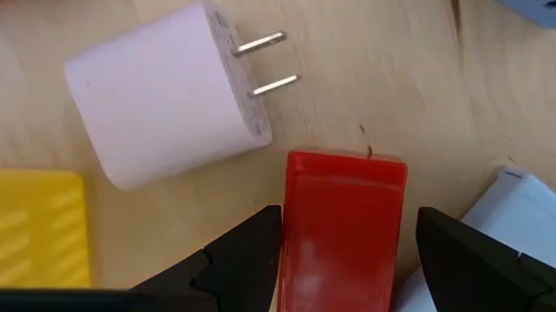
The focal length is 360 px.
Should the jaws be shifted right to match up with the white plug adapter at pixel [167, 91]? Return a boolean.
false
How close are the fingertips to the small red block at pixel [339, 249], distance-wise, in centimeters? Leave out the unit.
0.9
